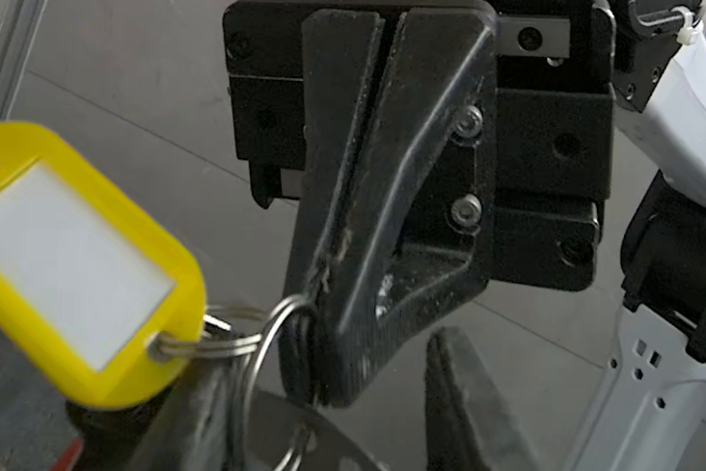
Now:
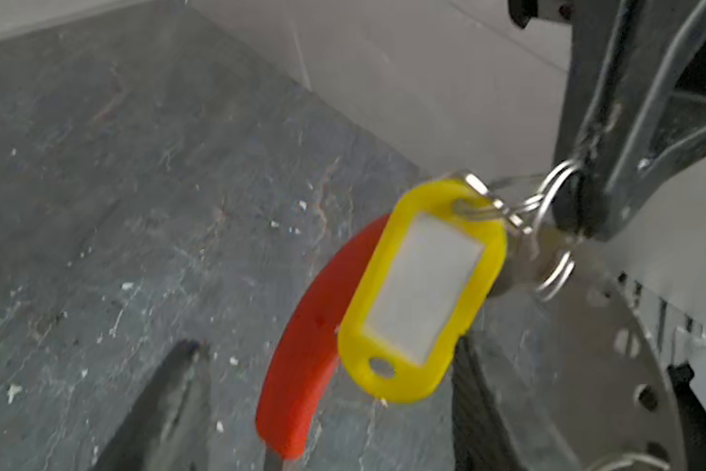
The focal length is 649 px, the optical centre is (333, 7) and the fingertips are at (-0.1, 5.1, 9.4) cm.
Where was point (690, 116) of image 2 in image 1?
[428, 267]
